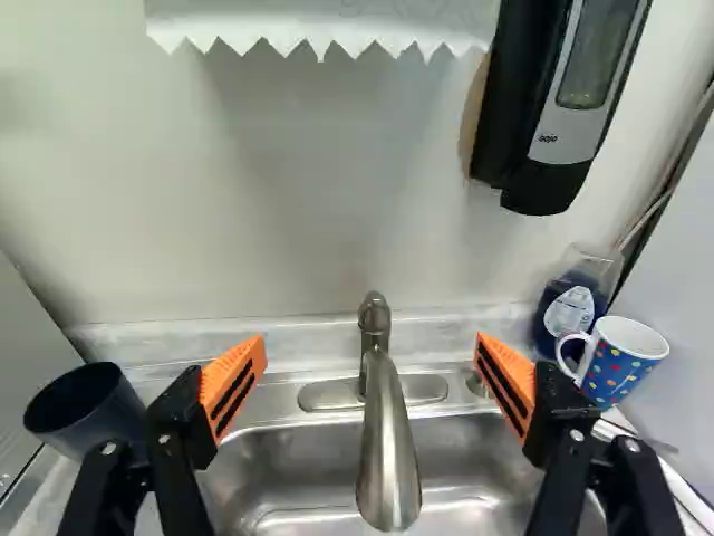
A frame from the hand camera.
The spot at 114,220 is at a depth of 38.3 centimetres.
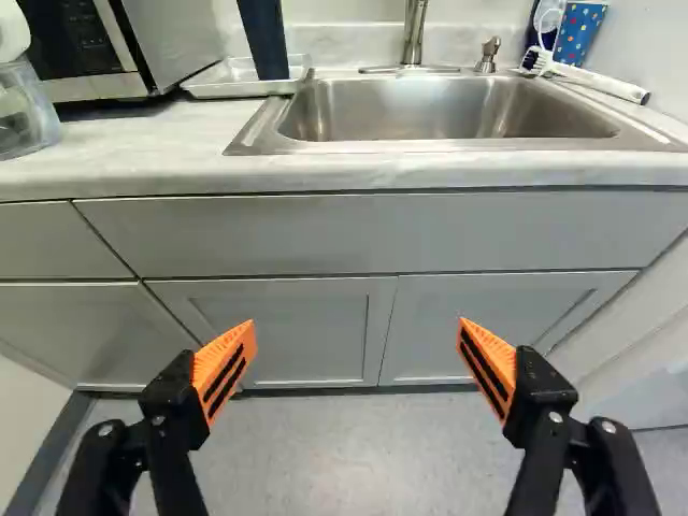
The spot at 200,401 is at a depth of 11.9 centimetres.
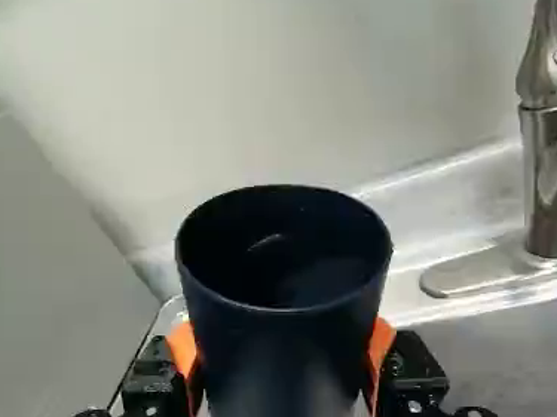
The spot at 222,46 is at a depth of 40.1 centimetres.
